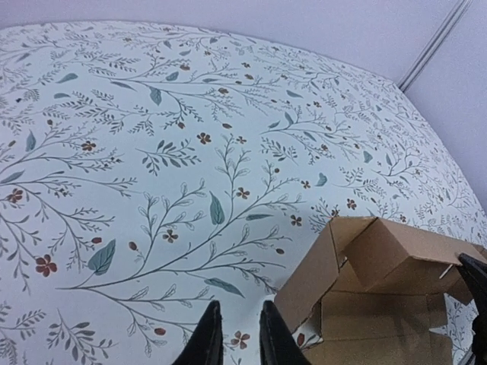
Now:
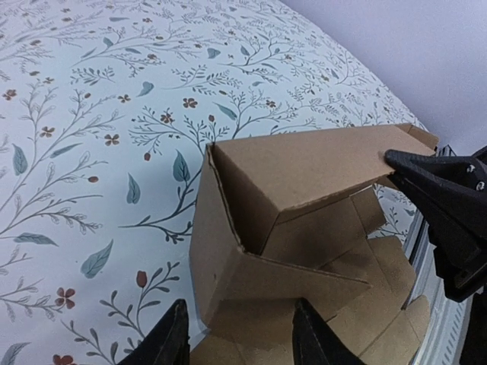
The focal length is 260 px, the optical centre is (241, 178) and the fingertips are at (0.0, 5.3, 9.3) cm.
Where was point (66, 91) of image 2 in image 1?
[258, 159]
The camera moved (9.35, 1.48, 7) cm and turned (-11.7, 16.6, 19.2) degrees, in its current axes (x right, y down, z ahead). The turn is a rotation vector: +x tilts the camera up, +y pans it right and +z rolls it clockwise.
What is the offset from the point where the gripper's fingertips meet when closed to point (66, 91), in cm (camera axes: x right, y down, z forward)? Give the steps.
Same point in image 1: (258, 159)
Lens distortion: too large to triangulate
Depth ~ 21.0 cm
Right of the camera ~ -17.5 cm
Down from the camera ~ -8.7 cm
From the fingertips = (right, down, depth) - fingertips = (-17.5, -8.7, 21.0) - (0.0, 5.3, 9.3) = (-17.5, -14.0, 11.7) cm
Between the fingers? no
